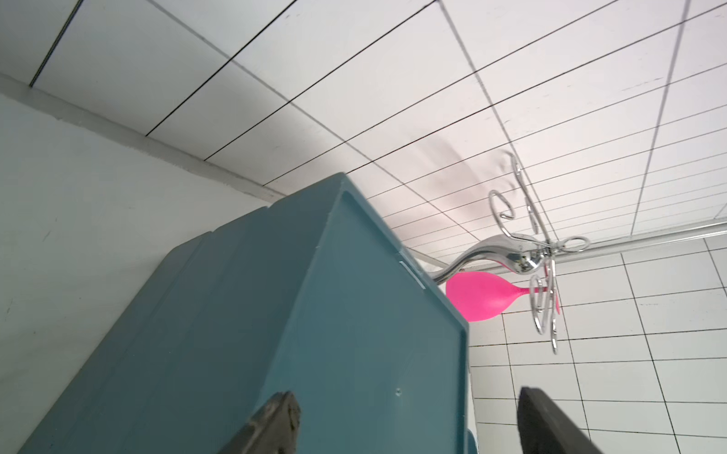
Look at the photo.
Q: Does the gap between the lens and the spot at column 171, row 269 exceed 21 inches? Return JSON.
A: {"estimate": false}
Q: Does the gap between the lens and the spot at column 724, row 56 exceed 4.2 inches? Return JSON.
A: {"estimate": true}
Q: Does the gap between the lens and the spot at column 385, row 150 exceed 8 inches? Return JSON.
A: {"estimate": true}
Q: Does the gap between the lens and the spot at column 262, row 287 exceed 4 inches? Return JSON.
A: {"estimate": true}
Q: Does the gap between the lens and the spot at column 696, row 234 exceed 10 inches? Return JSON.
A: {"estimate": true}
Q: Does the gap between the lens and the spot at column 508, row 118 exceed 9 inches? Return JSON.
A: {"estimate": true}
